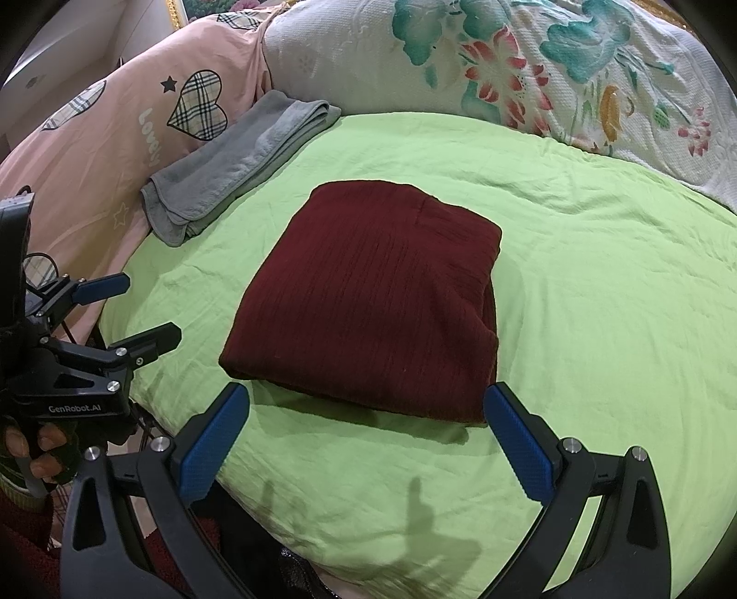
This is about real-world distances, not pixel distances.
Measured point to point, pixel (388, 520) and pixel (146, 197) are 730 millimetres apart.
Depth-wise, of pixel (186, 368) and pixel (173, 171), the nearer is pixel (186, 368).
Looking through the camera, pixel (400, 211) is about 304 millimetres away.
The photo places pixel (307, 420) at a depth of 225 millimetres.
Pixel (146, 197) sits 478 millimetres from the camera.
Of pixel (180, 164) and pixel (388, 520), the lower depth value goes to pixel (388, 520).
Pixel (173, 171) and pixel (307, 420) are 663 millimetres apart.
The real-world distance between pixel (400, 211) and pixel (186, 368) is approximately 309 millimetres.
